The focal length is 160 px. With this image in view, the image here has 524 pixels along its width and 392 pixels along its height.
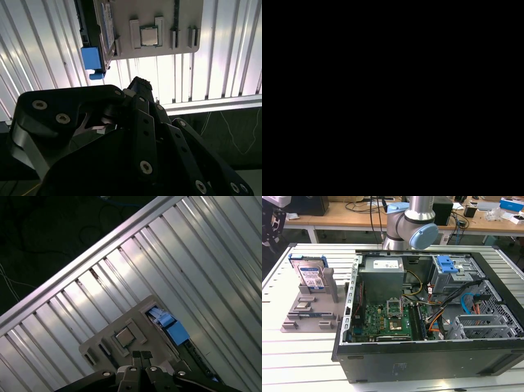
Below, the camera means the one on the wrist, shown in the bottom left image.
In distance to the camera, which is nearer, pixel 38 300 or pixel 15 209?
pixel 38 300

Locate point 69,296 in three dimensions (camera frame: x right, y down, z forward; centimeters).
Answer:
(-13.6, 0.1, 36.4)

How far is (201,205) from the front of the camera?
37.0 centimetres

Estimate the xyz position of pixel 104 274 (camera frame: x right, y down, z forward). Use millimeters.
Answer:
(-57, -49, 366)

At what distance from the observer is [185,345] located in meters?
0.215

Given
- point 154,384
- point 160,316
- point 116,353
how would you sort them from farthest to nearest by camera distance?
point 116,353 > point 160,316 > point 154,384

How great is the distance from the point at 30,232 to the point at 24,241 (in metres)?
0.081

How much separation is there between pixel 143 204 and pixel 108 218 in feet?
0.932

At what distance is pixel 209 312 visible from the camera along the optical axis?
14.78 inches

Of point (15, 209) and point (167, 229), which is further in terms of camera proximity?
point (15, 209)

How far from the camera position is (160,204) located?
36.8cm

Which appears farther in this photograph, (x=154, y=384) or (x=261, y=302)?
(x=261, y=302)

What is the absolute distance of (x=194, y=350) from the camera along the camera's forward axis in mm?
217

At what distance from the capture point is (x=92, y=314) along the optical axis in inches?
14.41

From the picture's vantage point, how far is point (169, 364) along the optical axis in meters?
0.358

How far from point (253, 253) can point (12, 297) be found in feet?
4.582

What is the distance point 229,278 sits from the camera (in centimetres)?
37.5

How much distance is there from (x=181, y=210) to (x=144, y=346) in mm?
319

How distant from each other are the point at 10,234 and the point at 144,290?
1.260 meters

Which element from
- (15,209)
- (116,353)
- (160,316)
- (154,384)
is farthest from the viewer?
(15,209)

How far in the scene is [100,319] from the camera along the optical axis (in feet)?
1.203

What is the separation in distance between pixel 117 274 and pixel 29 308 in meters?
0.212

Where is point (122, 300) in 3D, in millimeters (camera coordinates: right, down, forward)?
(-16, 10, 368)
